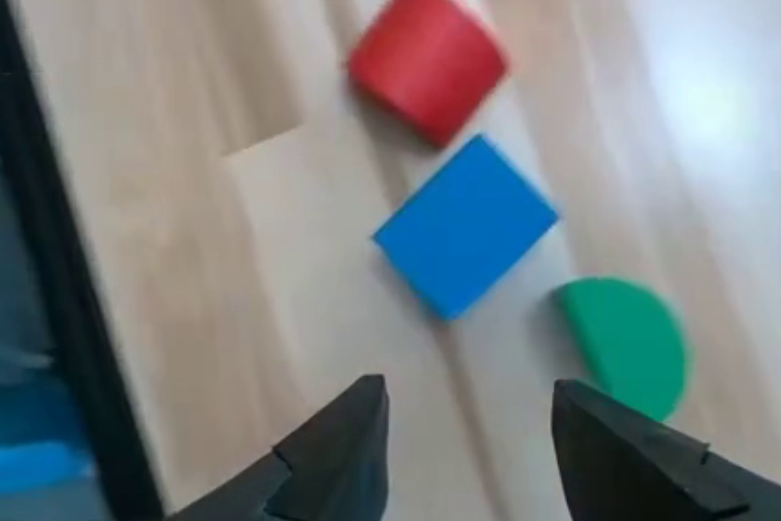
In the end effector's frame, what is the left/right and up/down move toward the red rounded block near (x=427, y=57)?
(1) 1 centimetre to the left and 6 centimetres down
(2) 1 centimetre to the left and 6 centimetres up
2
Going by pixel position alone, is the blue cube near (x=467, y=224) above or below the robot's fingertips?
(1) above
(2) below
1
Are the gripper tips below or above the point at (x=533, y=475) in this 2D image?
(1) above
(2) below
1
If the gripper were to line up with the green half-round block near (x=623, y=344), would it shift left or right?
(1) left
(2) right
2
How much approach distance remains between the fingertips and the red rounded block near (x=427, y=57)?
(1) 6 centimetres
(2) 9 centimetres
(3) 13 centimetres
1
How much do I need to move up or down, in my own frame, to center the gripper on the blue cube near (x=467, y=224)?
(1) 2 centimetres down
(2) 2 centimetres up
2
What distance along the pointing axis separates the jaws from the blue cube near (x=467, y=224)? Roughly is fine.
5 centimetres
